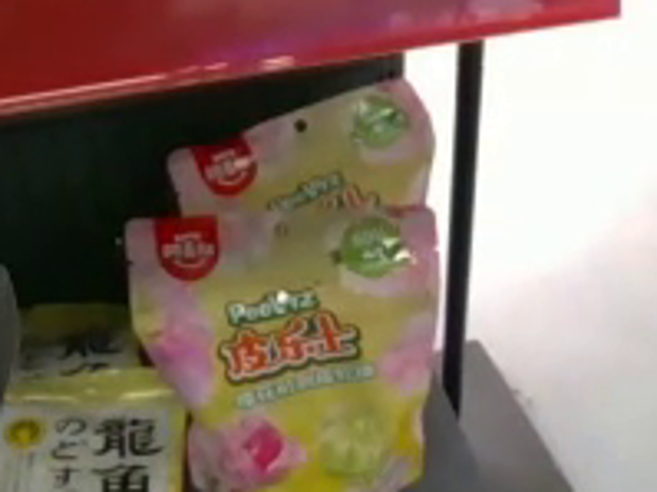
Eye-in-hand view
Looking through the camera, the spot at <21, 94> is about 34.5 cm away.
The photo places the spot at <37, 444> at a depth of 69.6 cm.
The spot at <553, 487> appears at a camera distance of 133.3 cm.
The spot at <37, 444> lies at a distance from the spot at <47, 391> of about 4.7 cm.
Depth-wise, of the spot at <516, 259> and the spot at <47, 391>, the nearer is the spot at <47, 391>.
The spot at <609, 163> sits 186.8 cm from the camera.
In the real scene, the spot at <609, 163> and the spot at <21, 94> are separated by 163.0 cm, point to point.
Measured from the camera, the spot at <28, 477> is 67.4 cm away.
